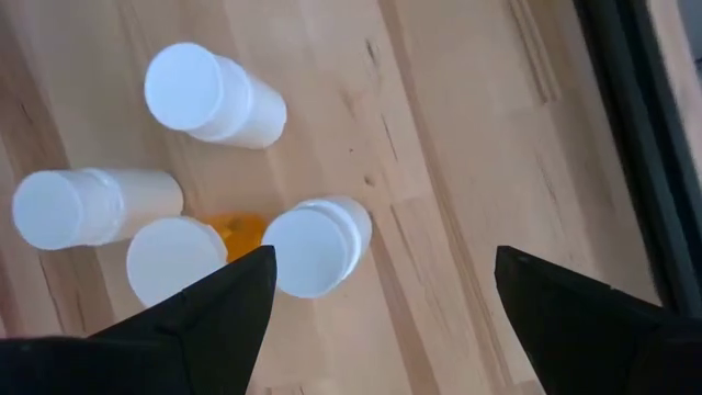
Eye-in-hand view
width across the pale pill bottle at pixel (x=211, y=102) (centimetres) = 3.7
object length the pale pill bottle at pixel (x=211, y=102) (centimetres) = 7.3
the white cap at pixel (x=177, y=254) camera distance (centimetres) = 15.0
